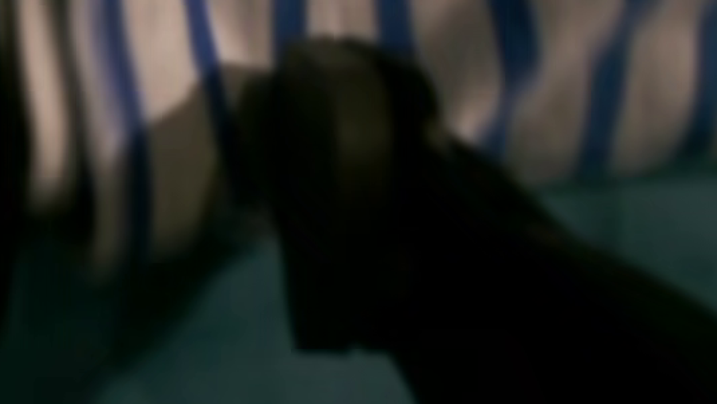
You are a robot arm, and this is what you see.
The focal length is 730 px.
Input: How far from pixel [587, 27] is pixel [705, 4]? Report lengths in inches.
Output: My estimate is 0.8 in.
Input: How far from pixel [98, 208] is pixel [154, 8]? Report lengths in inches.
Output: My estimate is 1.1 in.
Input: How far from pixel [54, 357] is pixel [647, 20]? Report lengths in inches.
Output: My estimate is 4.1 in.
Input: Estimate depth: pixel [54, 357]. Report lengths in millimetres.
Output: About 107 mm from the camera.
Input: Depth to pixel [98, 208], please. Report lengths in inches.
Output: Approximately 3.6 in.
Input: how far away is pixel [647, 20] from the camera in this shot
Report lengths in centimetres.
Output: The camera is 12.4 cm from pixel [647, 20].
